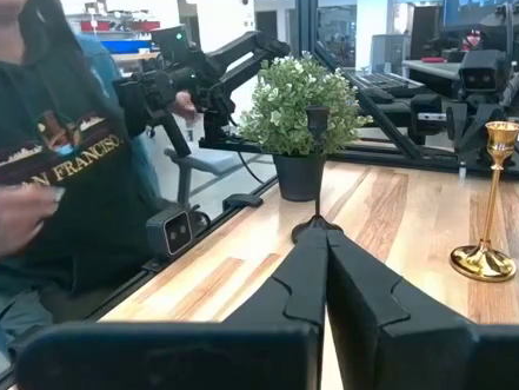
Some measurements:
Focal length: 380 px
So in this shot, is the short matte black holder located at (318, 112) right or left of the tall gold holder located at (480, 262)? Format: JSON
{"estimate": "left"}
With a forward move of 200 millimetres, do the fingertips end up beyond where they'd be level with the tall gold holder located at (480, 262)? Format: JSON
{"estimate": false}
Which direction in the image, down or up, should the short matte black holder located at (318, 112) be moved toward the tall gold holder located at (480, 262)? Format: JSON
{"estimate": "down"}
